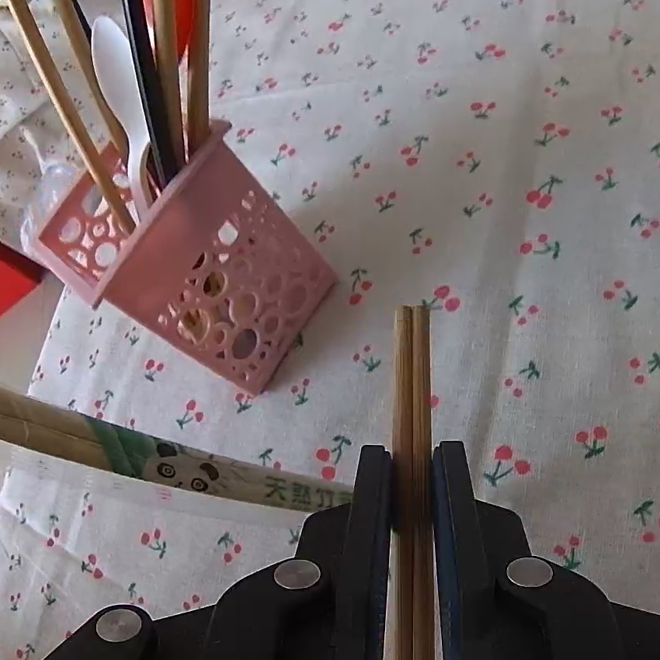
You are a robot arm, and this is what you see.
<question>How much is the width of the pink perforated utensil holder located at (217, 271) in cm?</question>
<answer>7 centimeters</answer>
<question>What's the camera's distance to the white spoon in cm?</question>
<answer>18 centimeters</answer>
